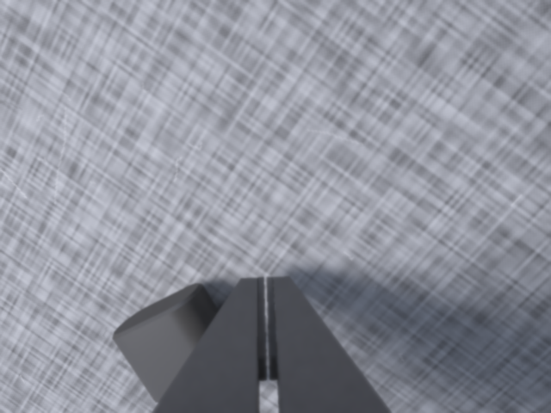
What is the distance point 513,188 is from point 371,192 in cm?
4.5

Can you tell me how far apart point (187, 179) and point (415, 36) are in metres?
0.090

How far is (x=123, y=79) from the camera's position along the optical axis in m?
0.139

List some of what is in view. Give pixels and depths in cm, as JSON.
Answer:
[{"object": "charger", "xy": [165, 335], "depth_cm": 13.6}]

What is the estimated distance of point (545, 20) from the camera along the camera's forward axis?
116mm

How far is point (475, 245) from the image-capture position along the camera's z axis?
0.441ft

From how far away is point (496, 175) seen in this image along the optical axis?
0.128 metres

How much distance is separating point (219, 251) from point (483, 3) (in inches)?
4.65

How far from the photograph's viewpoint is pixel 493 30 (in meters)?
0.118

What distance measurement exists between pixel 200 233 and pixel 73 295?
64 millimetres

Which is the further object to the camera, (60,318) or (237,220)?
(60,318)

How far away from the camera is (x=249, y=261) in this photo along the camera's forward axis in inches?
5.84

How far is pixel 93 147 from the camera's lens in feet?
0.481

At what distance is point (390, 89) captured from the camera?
127 mm

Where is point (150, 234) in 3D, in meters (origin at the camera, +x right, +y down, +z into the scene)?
(-0.048, 0.011, 0.152)

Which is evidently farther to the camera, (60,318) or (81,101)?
(60,318)

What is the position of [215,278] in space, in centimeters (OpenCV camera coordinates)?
(-2.3, 2.8, 15.2)

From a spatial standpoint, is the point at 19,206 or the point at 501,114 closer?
the point at 501,114
